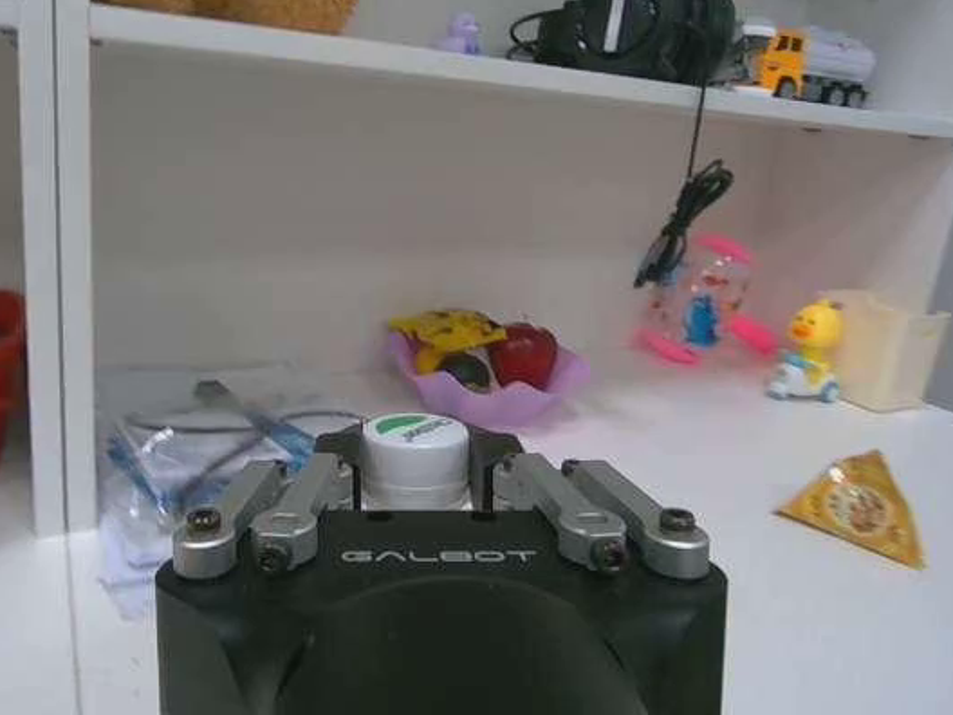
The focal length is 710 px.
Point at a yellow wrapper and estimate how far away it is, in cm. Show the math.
Location: (854, 502)
Edges: (850, 540), (883, 458)
Span in pixels = √((883 - 850)² + (540 - 458)²) = 88 px
Real span ≈ 6.8 cm
Depth = focal length × real span / span in pixels = 710 × 6.8 / 88 = 54.9 cm
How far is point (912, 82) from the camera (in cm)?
86.8
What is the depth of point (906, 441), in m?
0.743
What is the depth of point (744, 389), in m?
0.865
